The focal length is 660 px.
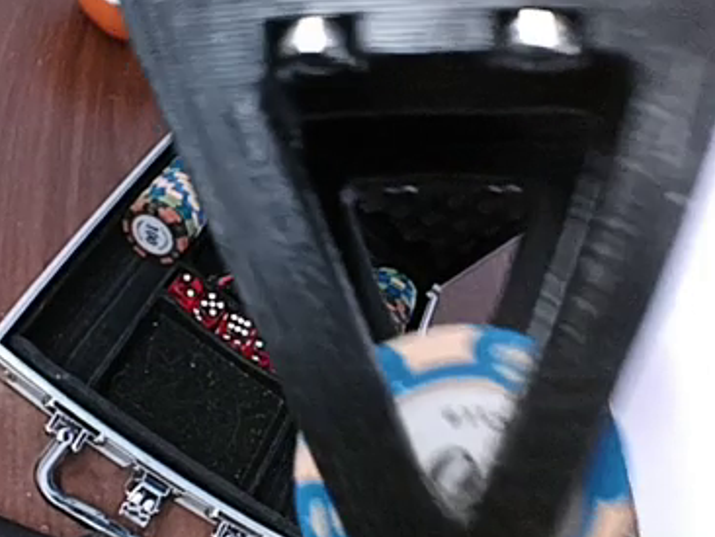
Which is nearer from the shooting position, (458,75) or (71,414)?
(458,75)

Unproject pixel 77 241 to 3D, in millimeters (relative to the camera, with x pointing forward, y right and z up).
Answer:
(323, -145, 13)

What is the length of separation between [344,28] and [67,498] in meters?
0.296

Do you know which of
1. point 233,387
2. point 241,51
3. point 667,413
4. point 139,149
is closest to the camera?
point 241,51

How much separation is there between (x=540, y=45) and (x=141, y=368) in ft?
1.050

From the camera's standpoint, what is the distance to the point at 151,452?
0.297 metres

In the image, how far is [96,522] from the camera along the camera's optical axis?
0.941 ft

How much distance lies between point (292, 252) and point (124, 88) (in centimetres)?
40.9

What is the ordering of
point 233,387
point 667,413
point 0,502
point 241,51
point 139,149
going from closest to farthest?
point 241,51, point 0,502, point 233,387, point 139,149, point 667,413

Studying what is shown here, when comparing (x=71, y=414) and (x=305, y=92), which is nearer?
(x=305, y=92)

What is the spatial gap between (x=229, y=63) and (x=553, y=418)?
0.048 meters

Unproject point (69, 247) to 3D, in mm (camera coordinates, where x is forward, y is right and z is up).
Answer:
(319, -148, 9)

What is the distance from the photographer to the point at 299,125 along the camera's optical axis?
0.072 m

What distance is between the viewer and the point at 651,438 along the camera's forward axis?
0.533 metres

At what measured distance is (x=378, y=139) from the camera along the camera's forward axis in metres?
0.084

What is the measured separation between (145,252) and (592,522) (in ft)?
1.081

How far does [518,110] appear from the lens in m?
0.073

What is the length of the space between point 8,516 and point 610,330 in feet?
0.996

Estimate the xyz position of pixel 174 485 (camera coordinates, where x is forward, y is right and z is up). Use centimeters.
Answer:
(29.6, -8.6, -10.4)

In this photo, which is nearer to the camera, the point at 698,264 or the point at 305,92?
the point at 305,92

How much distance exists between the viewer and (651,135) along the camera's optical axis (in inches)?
2.29

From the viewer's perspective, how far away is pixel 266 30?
0.060 meters

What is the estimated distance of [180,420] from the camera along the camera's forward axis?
0.340m
